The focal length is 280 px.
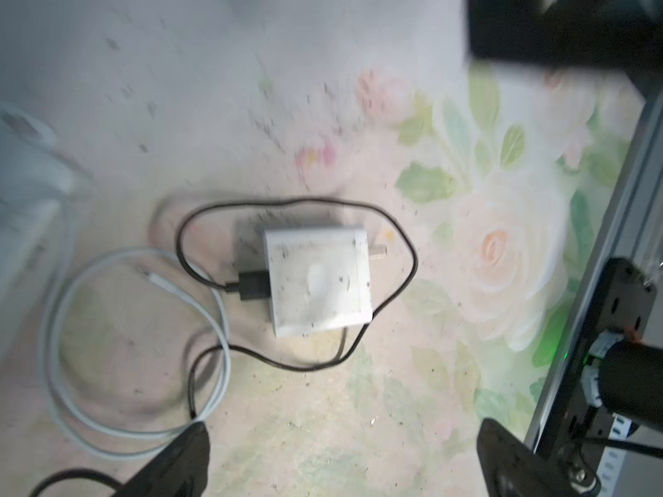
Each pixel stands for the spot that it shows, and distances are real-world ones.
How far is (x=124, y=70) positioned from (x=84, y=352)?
0.135 m

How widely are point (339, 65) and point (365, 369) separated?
7.37 inches

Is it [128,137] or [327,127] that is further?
[327,127]

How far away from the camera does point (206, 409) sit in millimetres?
157

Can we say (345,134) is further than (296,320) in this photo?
Yes

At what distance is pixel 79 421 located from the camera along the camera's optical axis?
14.2 centimetres

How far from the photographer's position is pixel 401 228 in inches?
7.69

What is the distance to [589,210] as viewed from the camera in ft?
0.825

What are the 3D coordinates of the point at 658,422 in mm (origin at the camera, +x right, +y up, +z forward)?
(251, -124, 195)

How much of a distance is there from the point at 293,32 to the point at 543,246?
0.246 meters

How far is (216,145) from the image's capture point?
0.163 m

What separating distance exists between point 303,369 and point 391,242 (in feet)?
0.319

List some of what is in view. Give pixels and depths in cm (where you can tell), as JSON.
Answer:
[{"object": "black cable", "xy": [415, 264]}, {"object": "tabletop", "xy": [385, 387], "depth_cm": 19.0}, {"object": "white plug", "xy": [318, 280], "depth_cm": 14.7}]

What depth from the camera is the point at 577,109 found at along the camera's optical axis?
247 millimetres

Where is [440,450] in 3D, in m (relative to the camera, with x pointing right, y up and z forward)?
(0.084, -0.147, 0.203)

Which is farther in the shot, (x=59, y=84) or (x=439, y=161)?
(x=439, y=161)

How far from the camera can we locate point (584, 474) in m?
0.231

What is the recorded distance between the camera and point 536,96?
0.233 meters
